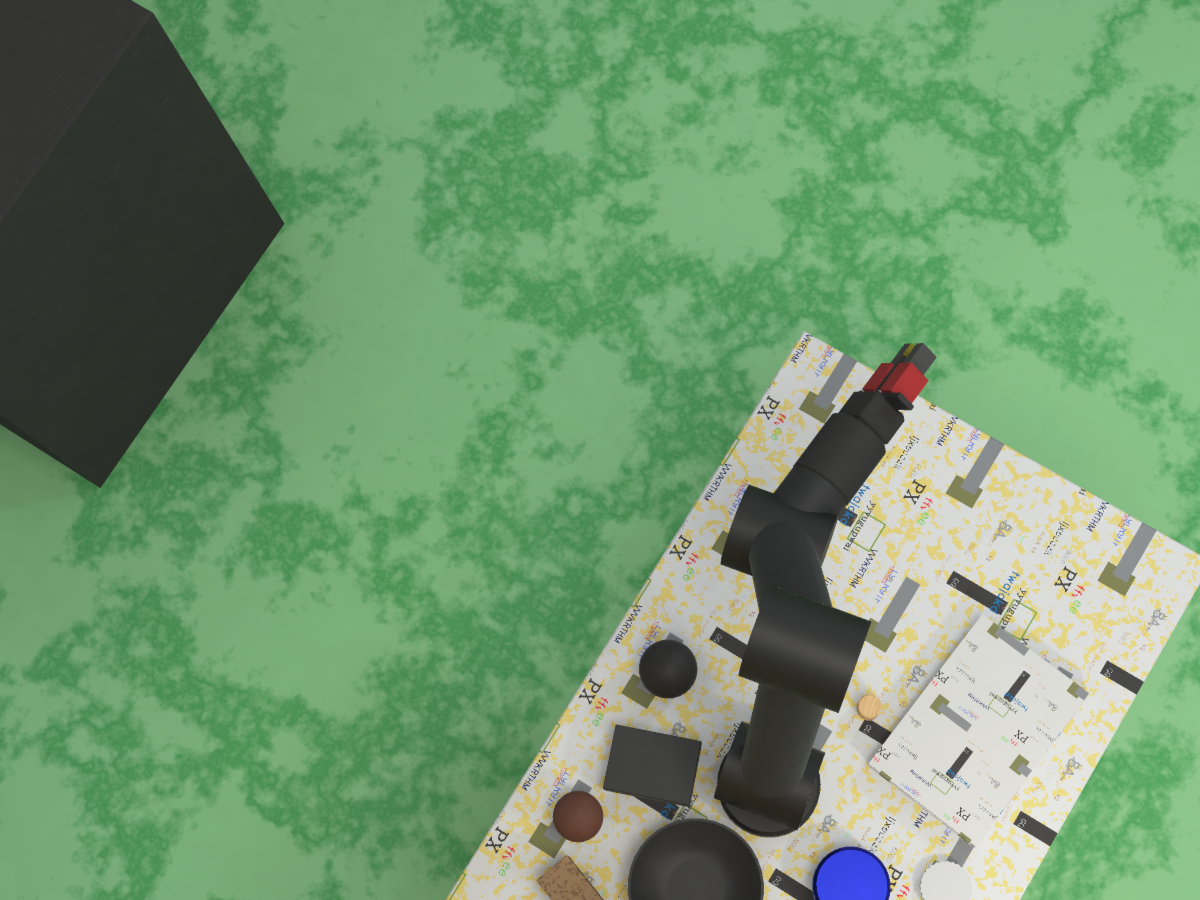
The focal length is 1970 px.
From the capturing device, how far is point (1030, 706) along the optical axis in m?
2.203

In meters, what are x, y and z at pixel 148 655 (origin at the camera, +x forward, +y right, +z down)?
(3.004, -0.689, 0.314)

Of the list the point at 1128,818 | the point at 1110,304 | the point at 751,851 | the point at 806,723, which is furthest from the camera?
the point at 1110,304

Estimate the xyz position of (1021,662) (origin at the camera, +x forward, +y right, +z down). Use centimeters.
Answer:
(221.7, 47.5, 23.9)

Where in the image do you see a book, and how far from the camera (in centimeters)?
[978, 730], 220.1 centimeters

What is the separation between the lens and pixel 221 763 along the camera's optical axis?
2.953 m

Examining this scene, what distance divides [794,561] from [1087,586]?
0.548 meters

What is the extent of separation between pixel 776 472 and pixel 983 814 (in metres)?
0.457

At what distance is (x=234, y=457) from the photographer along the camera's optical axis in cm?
307.5

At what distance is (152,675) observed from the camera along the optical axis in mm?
2996

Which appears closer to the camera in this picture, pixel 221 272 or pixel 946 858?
pixel 946 858

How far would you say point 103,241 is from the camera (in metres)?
2.667

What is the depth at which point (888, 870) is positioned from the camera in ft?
7.188

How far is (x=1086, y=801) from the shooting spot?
9.335ft

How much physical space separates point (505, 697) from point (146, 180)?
918mm

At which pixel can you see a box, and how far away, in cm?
(652, 765), 221.1 cm

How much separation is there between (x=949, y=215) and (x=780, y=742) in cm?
140.8

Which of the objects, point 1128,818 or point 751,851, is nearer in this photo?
point 751,851

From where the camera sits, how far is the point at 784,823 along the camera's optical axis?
2082 millimetres
